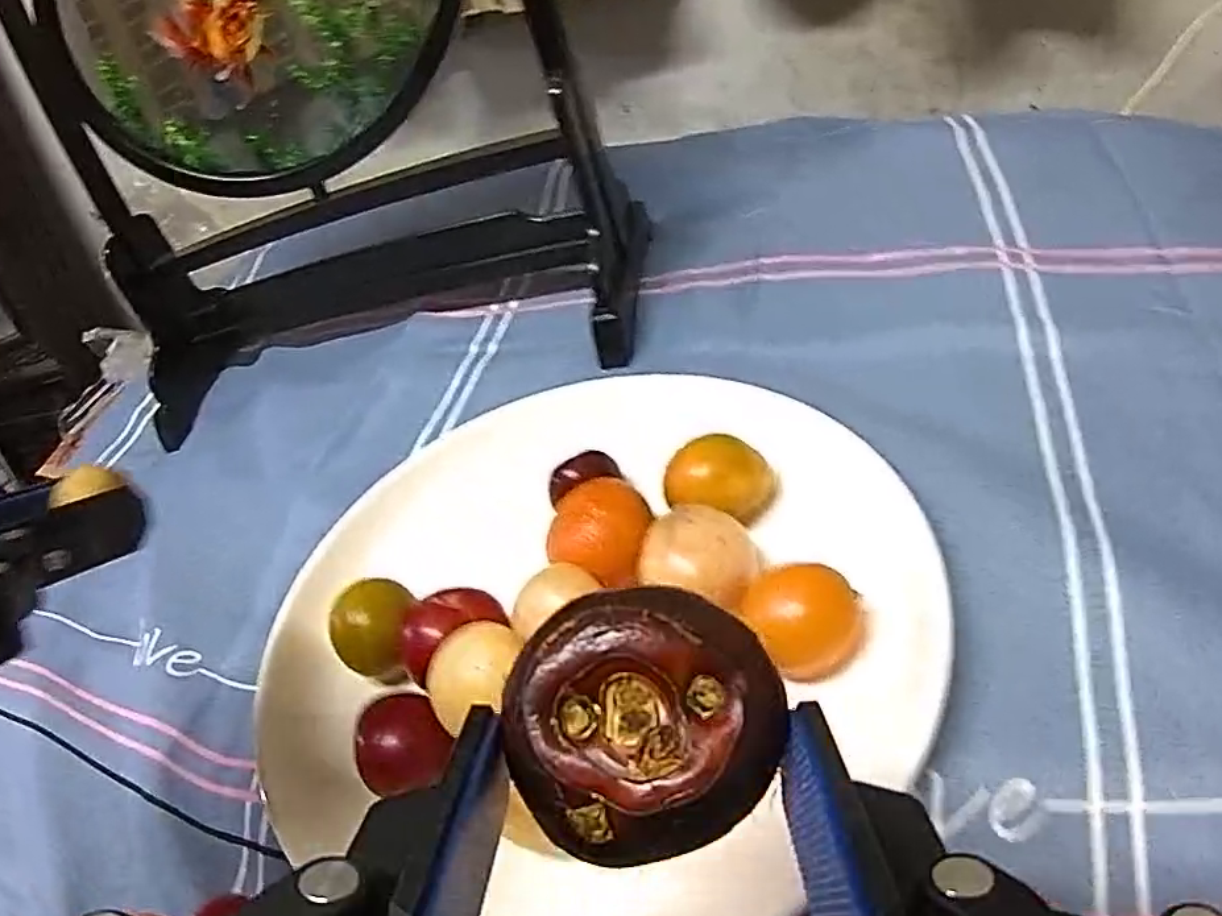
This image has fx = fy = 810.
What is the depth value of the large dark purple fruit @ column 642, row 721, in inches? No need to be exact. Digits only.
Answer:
4
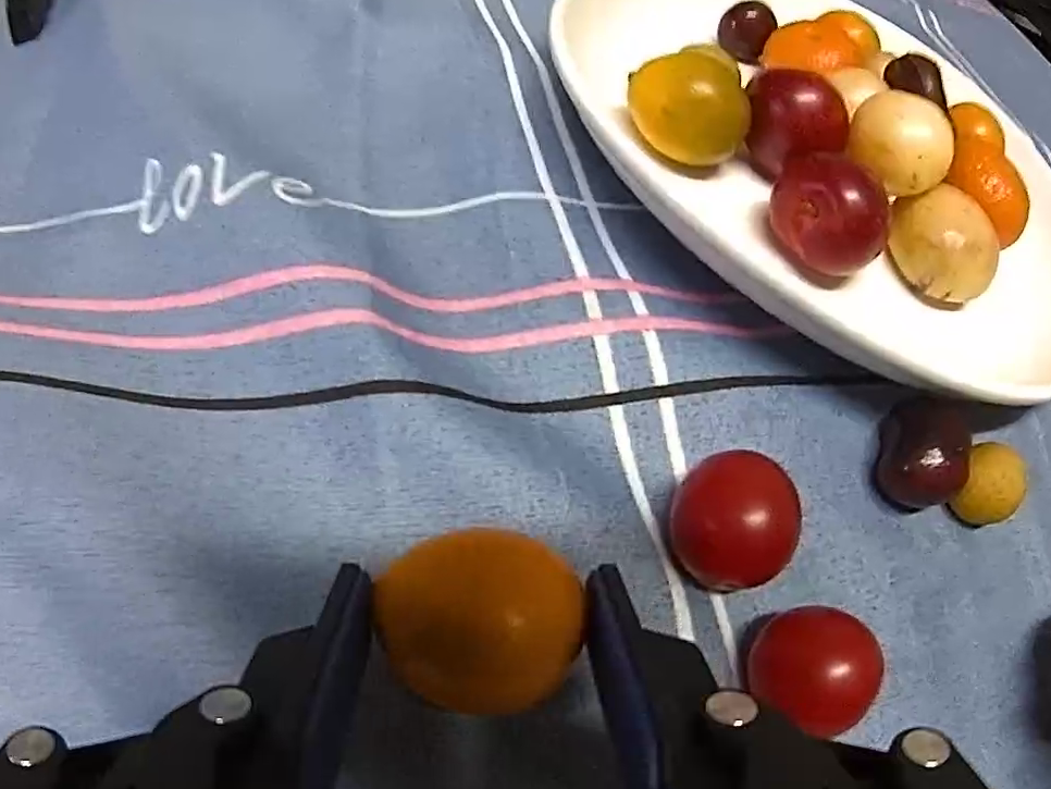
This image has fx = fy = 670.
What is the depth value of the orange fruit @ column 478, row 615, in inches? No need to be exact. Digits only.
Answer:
4
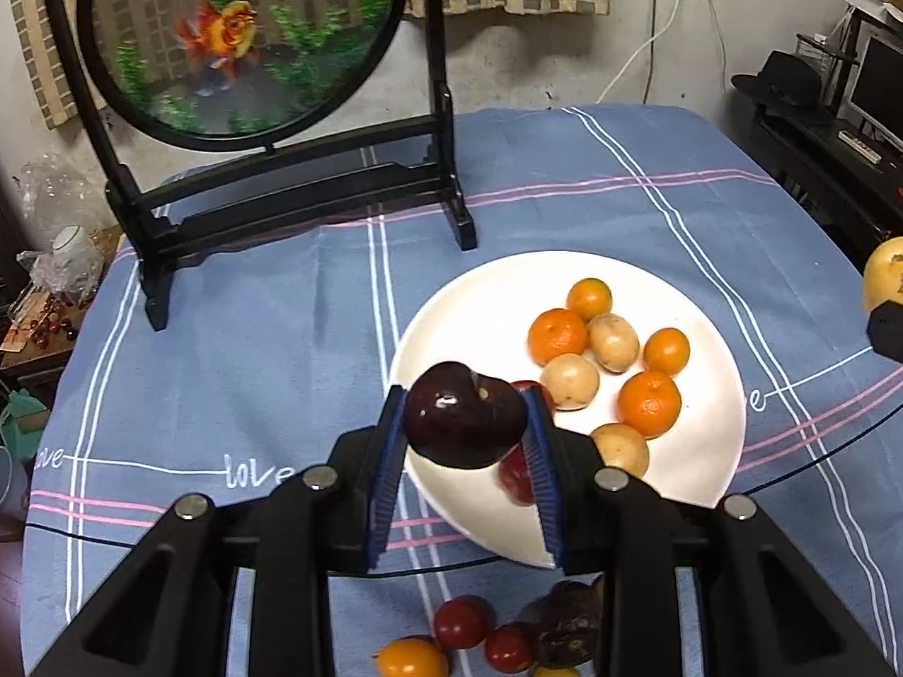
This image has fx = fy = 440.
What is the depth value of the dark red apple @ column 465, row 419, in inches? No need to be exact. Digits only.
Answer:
4
